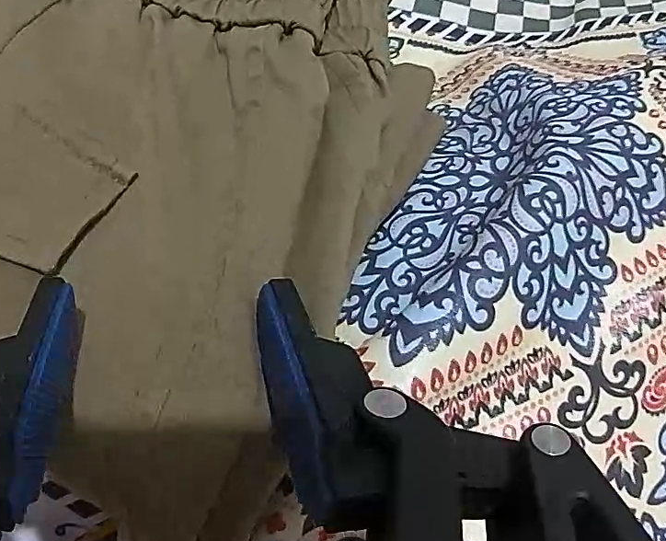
Input: Is the spot at (591, 137) nearer than 8 centimetres to the camera or not? Answer in JSON.
Output: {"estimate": false}
Input: Order the spot at (108, 480) and the spot at (125, 126) by distance to the camera: which is closest? Answer in JSON.
Output: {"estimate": "spot at (108, 480)"}
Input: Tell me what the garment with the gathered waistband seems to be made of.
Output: It seems to be made of a woven fabric, possibly cotton.
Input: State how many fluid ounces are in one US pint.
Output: 16 fluid ounces
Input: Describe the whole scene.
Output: A brownish-olive garment with an elastic waistband and a stitched pocket lies on a colourful printed cloth. The two dark jaws of a gripper, with blue inner pads, reach in from the bottom of the view.
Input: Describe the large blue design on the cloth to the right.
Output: It is an ornate motif of light blue shapes with dark navy scrolls and curls on a cream background.
